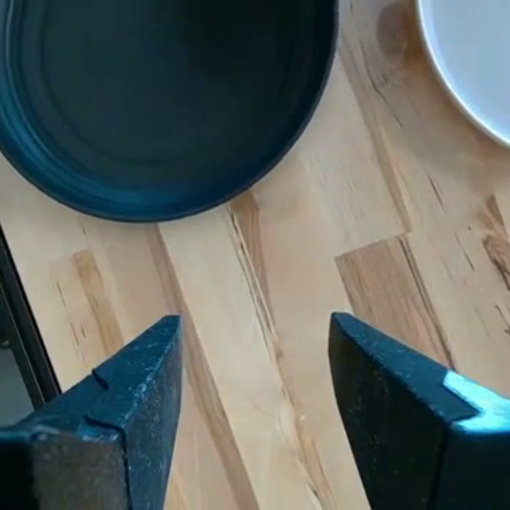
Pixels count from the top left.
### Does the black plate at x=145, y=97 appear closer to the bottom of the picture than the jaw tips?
No.

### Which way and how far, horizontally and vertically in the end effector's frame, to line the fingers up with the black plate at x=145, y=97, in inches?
It's 2.0 in left and 1.9 in up in the gripper's frame.

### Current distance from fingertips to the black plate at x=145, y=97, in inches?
It's 7.4 in.

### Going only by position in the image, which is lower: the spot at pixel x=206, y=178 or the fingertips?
The fingertips are lower in the image.

